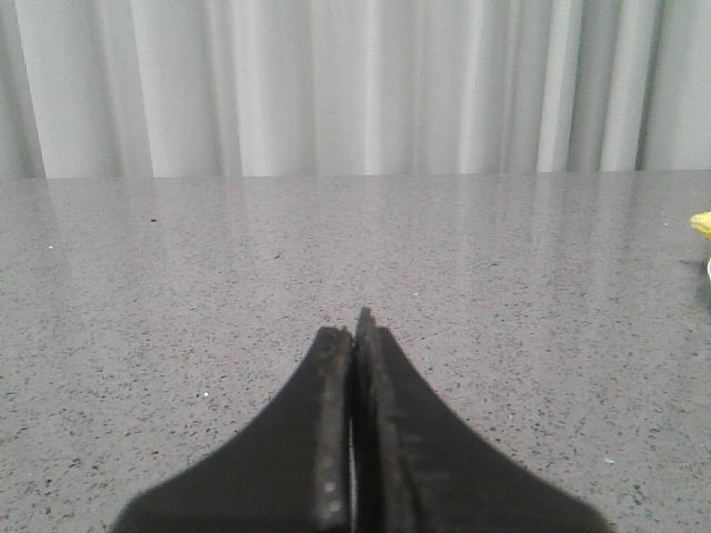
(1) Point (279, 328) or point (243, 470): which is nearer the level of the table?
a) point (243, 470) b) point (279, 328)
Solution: b) point (279, 328)
